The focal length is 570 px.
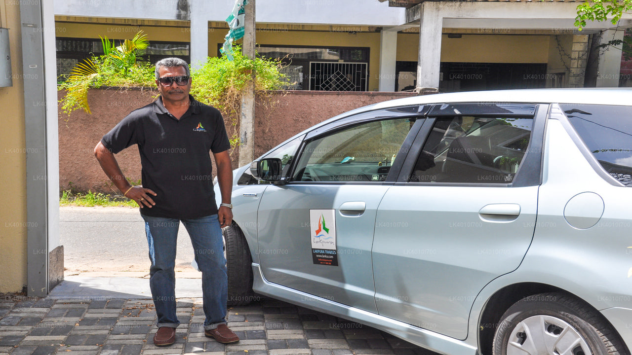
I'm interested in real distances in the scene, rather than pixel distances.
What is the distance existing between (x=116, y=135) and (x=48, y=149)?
1437 mm

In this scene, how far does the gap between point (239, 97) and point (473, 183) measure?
6354mm

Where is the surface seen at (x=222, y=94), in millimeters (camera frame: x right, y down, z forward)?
(-1481, -1309, 9000)

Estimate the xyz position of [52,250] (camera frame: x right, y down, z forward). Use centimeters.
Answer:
(-223, 62, 480)

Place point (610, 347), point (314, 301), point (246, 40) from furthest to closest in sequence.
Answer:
point (246, 40)
point (314, 301)
point (610, 347)

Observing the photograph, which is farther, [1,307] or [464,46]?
[464,46]

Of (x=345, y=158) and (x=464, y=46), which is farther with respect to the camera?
(x=464, y=46)

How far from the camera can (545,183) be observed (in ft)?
9.00

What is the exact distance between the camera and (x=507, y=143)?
3.03 meters

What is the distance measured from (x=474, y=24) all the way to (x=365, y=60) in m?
3.91

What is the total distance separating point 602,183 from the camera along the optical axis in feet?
8.41

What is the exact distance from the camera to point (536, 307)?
2719mm

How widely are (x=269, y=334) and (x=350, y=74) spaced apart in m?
11.9

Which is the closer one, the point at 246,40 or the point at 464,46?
the point at 246,40

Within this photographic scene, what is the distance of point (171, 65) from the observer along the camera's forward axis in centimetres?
361

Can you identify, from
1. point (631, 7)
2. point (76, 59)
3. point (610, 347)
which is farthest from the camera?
point (76, 59)

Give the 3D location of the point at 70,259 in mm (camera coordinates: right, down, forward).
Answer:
(-2613, 876, 6059)

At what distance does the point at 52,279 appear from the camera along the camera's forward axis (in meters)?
4.85

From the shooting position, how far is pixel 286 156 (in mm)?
4324

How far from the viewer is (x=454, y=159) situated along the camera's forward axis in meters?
3.22

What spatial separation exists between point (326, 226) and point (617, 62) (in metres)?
12.0

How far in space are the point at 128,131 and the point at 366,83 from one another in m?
12.1

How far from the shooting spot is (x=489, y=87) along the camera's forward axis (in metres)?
15.6
